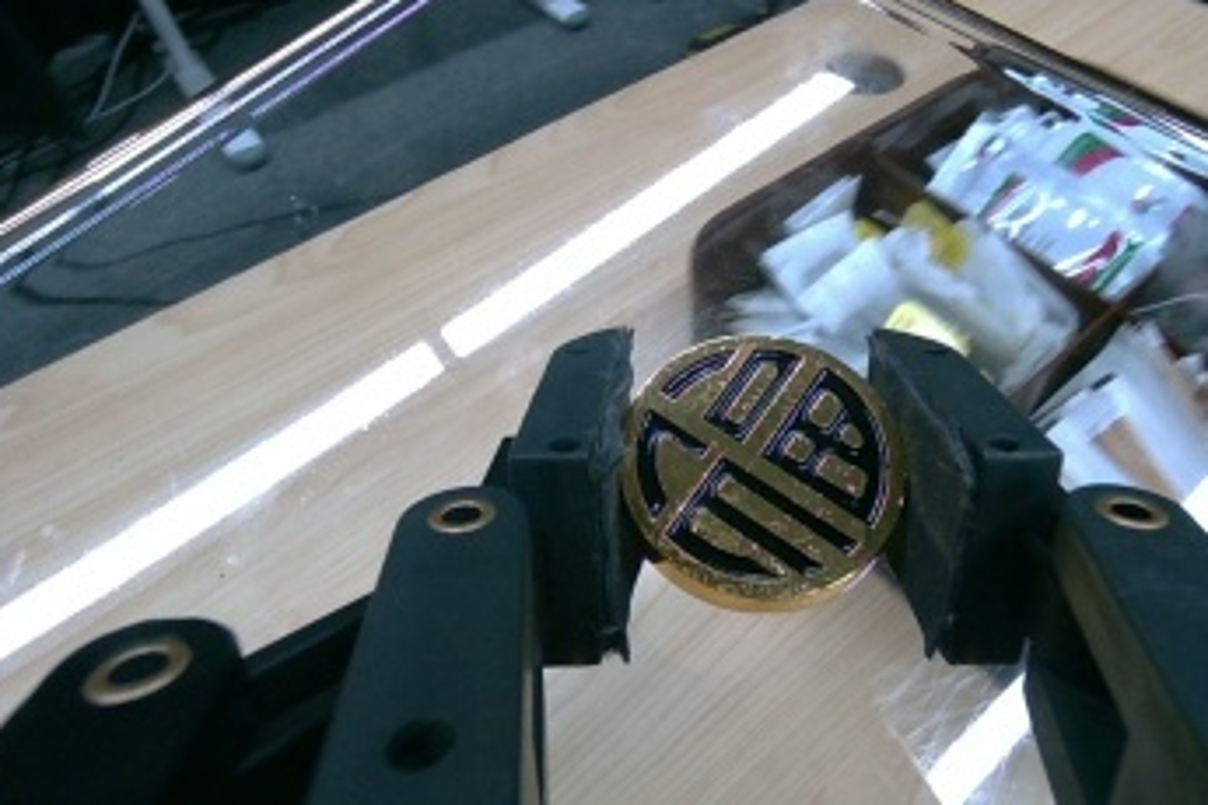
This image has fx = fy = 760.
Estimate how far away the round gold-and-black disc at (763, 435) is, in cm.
9.9
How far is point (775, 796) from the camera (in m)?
0.23
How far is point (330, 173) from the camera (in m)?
1.42
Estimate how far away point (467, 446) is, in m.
0.30
